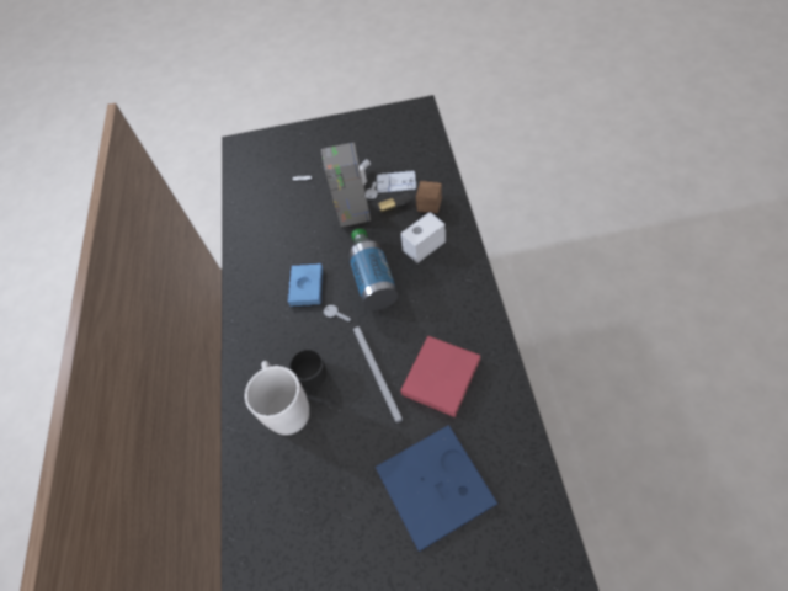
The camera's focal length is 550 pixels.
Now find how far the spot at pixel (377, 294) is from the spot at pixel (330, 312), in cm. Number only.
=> 11.0
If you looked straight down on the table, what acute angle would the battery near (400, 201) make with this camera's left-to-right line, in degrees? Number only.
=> 22
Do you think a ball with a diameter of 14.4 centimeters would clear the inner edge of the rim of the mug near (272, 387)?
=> No
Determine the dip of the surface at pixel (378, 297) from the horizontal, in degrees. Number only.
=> 89
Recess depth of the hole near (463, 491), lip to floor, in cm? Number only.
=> 0.6
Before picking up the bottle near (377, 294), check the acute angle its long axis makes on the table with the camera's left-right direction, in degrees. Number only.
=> 74
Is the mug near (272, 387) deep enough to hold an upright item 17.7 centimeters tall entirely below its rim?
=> No
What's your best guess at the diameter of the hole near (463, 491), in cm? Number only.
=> 1.5
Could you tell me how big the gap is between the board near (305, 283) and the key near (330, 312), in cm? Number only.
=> 1.8
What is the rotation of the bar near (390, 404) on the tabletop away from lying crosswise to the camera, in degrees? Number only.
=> 66
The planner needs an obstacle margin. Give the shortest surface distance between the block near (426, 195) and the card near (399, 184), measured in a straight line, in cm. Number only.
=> 2.6
